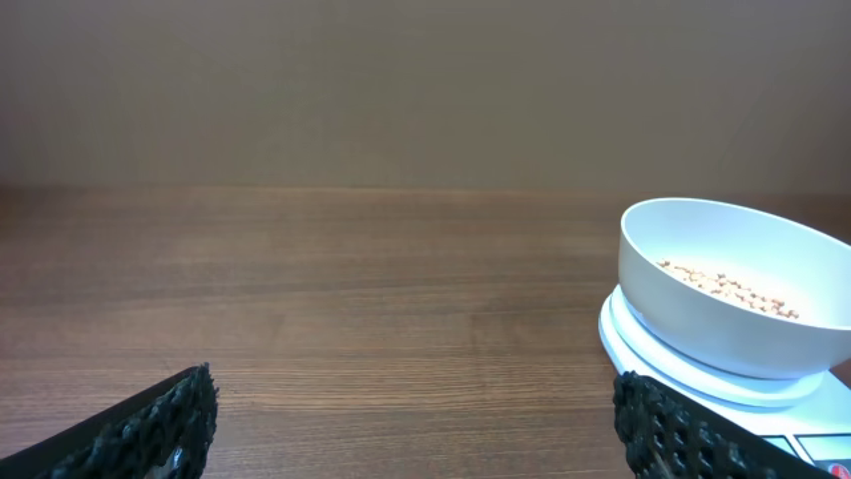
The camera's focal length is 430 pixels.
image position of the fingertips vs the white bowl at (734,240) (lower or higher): lower
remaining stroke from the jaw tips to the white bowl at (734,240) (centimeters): 25.9
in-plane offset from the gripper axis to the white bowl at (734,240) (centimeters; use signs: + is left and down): -26.4, 8.9
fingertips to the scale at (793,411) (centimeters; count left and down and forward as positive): -23.8, 15.0, 13.0
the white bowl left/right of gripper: right
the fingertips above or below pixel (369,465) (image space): above
